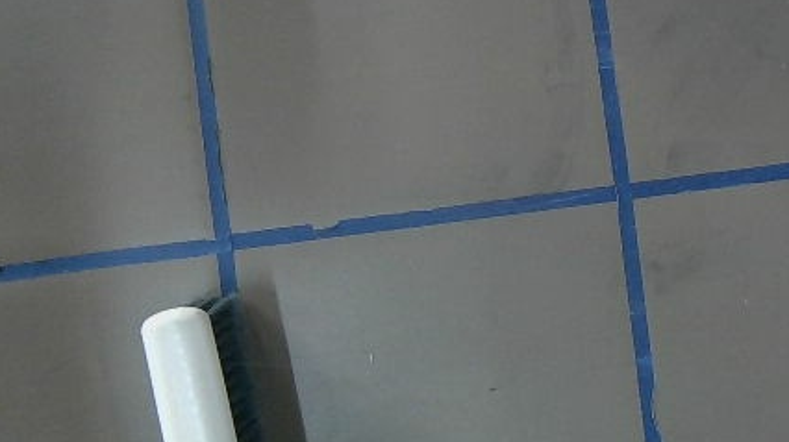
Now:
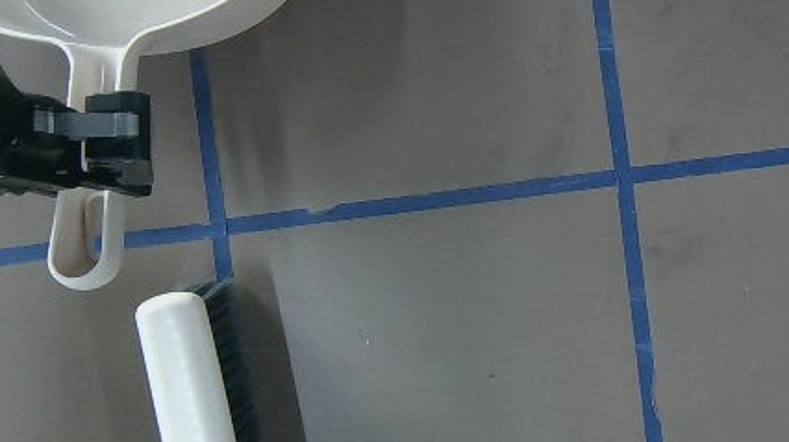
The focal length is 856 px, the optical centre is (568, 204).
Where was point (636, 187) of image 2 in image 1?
[635, 203]
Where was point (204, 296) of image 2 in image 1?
[209, 311]
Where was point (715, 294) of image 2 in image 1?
[715, 309]
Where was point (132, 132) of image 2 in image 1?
moved
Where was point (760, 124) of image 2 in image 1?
[758, 140]
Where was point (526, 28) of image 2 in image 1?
[527, 46]
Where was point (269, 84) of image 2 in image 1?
[274, 101]
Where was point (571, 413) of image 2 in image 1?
[572, 426]
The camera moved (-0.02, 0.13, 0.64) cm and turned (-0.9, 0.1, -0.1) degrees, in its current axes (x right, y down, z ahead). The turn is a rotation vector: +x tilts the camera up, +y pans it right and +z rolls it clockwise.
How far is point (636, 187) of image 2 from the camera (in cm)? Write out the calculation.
Same point in image 1: (635, 203)
Lens distortion: small
With the camera's turn undone = (635, 203) rotated by (0.9, -0.1, 0.1) degrees = (634, 190)
Shift in y = 190 - 187 = 3 px, too small to triangulate
Depth by eye ≈ 51.5 cm
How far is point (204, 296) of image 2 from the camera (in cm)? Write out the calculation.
Same point in image 1: (209, 311)
Lens distortion: small
With the camera's turn undone = (209, 311) rotated by (0.9, -0.1, 0.1) degrees = (208, 297)
Shift in x = 208 - 204 = 4 px, too small to triangulate
Depth by eye ≈ 49.2 cm
